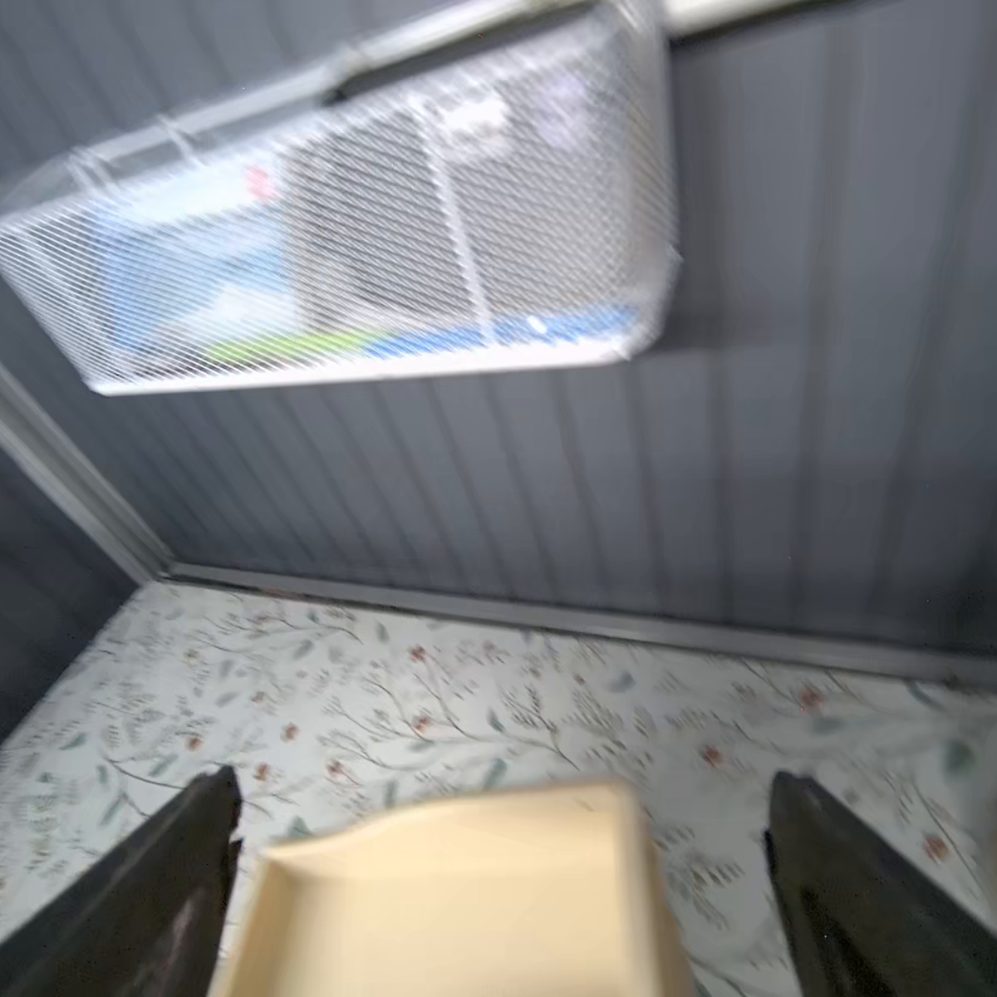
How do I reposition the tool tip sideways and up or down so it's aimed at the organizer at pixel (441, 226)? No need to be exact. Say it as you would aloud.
One inch to the left; three inches up.

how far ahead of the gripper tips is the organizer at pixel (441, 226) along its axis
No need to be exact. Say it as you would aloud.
Eight inches.

